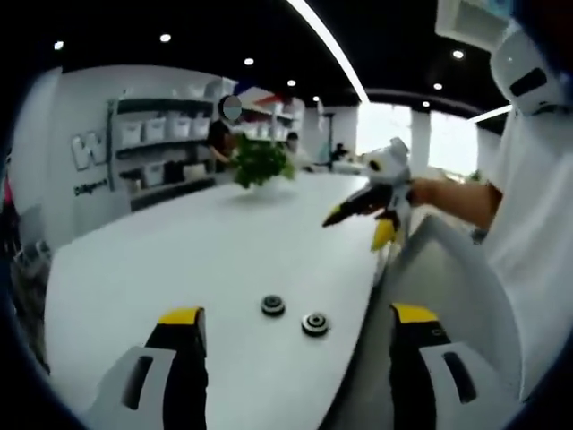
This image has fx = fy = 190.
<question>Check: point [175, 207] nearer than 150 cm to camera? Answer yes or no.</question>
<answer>Yes</answer>
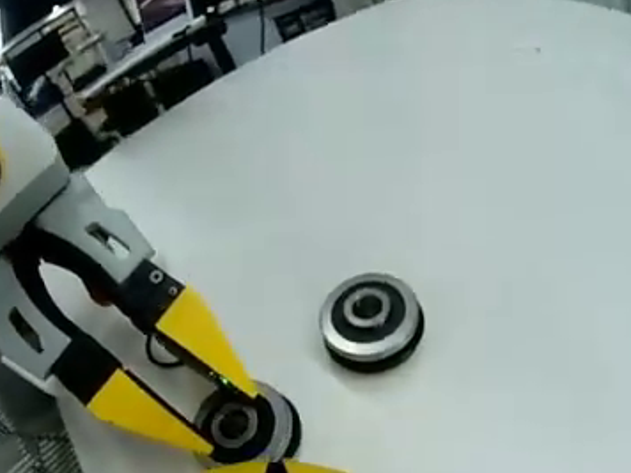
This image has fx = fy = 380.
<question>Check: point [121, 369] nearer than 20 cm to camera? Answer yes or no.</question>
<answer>Yes</answer>
